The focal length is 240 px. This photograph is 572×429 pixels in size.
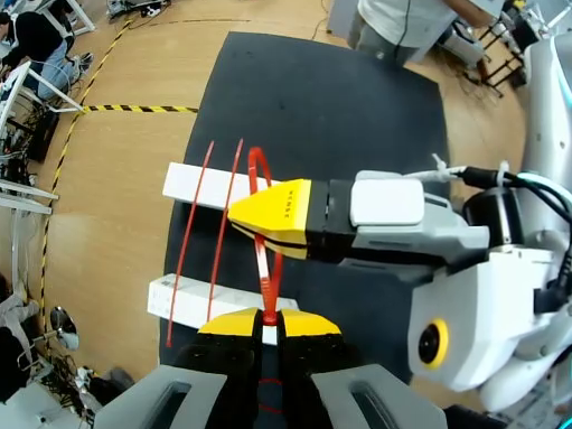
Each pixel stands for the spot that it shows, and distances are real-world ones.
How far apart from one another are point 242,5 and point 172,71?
884 millimetres

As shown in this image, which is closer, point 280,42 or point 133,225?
point 280,42

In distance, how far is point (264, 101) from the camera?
1.722 feet

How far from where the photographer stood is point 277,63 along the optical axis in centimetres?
53.7

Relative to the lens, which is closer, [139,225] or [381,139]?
[381,139]

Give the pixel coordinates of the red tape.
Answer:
(264, 277)

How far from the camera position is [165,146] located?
1.255 metres

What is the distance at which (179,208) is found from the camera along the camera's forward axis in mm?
490

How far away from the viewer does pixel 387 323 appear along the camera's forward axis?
0.505 m

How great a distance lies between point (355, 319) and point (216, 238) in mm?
368

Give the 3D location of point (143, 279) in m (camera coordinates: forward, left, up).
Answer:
(1.184, 0.832, -0.392)

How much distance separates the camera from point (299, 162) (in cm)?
51.9

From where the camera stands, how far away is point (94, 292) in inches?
44.95

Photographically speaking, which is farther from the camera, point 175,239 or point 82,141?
point 82,141

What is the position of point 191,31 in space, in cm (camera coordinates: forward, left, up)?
(133.7, 71.4, 142.7)

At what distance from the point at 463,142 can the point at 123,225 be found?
2488 mm

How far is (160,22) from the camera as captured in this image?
133.2cm

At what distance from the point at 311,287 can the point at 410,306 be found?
271mm
